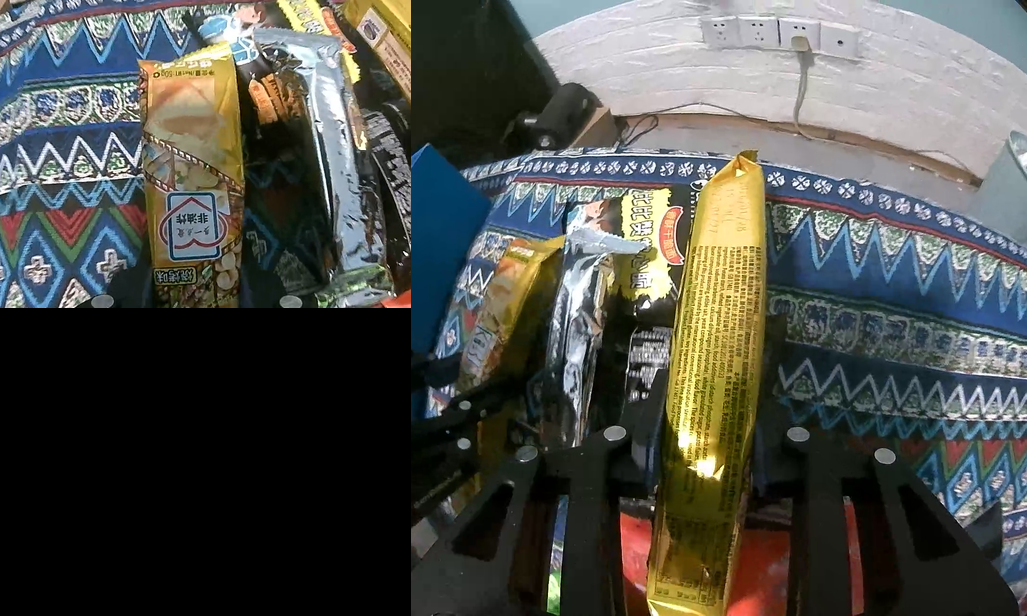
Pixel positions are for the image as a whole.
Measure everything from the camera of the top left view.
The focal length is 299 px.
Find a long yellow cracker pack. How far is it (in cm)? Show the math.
Pixel: (190, 181)
Opposite edges: (150, 263), (241, 258)
Apparent span = sqrt((241 - 150)**2 + (263 - 258)**2) = 91 px
Physical span ~ 3.1 cm
Distance = focal length * physical span / apparent span = 299 * 3.1 / 91 = 10.2 cm
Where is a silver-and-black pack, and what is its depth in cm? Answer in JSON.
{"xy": [332, 152], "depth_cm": 11.7}
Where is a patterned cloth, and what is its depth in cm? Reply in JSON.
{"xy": [49, 152], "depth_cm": 14.1}
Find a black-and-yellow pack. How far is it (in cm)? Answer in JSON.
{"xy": [390, 172], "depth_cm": 13.1}
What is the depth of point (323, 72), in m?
0.121
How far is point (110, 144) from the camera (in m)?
0.148
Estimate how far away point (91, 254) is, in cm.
13.2
